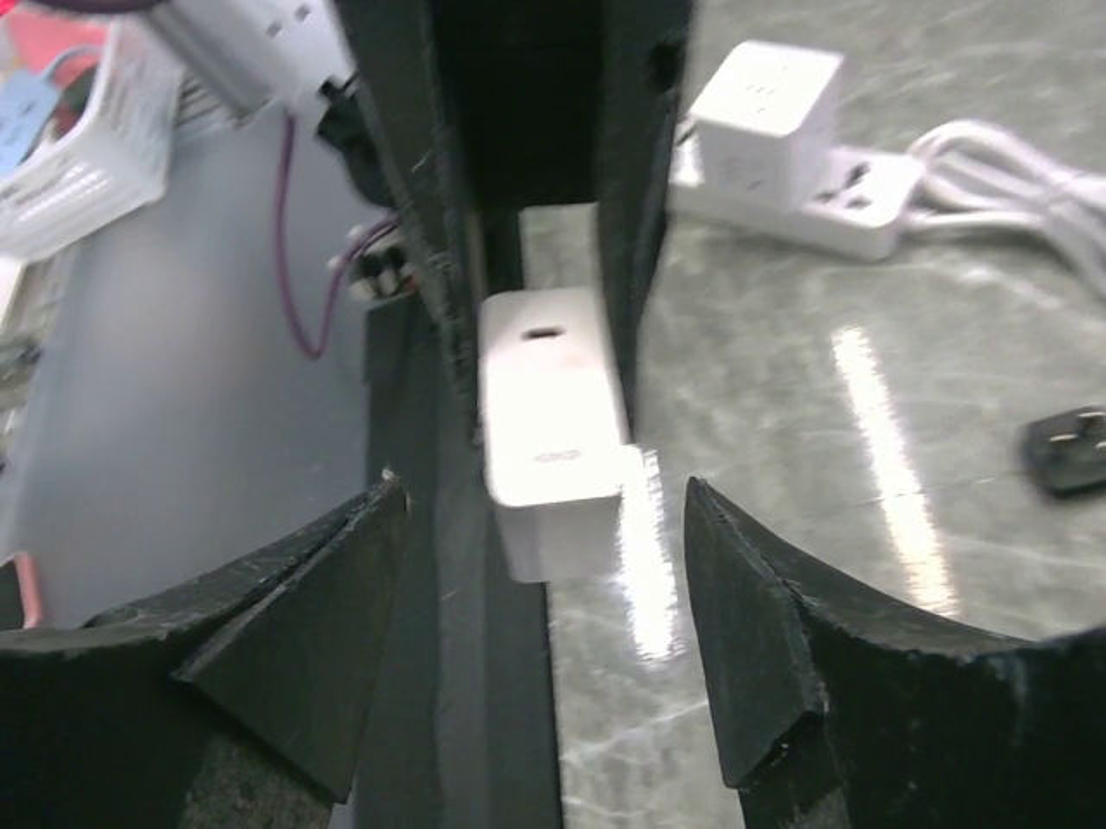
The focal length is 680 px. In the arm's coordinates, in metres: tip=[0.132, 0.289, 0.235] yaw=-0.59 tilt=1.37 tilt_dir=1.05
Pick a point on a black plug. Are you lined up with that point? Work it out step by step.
Black plug: at (1063, 449)
Spot straight below the gripper: (541, 495)
Gap right in the image ≈ 0.165 m
Gap up in the image ≈ 0.071 m
Image right, in the arm's axes = (cos(yaw), sin(yaw)) = (cos(-0.59), sin(-0.59)) = (0.831, -0.556)
Image up, in the arm's axes = (-sin(yaw), cos(yaw)) = (0.556, 0.831)
Move = gap right * image right + gap up * image up = 0.165 * (0.831, -0.556) + 0.071 * (0.556, 0.831) = (0.177, -0.033) m
Goal = tip + move = (0.132, 0.289) + (0.177, -0.033) = (0.309, 0.256) m
Length of the move = sqrt(0.177^2 + (-0.033)^2) = 0.180 m
Lined up (within 0.02 m)? 0.180 >= 0.02, so no
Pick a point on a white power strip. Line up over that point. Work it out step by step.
White power strip: at (861, 201)
Spot straight below the gripper: (541, 495)
Gap right in the image ≈ 0.111 m
Gap up in the image ≈ 0.225 m
Image right, in the arm's axes = (cos(yaw), sin(yaw)) = (cos(-0.59), sin(-0.59)) = (0.831, -0.556)
Image up, in the arm's axes = (-sin(yaw), cos(yaw)) = (0.556, 0.831)
Move = gap right * image right + gap up * image up = 0.111 * (0.831, -0.556) + 0.225 * (0.556, 0.831) = (0.217, 0.125) m
Goal = tip + move = (0.132, 0.289) + (0.217, 0.125) = (0.349, 0.414) m
Length of the move = sqrt(0.217^2 + 0.125^2) = 0.250 m
Already lined up (within 0.02 m)? 0.250 >= 0.02, so no
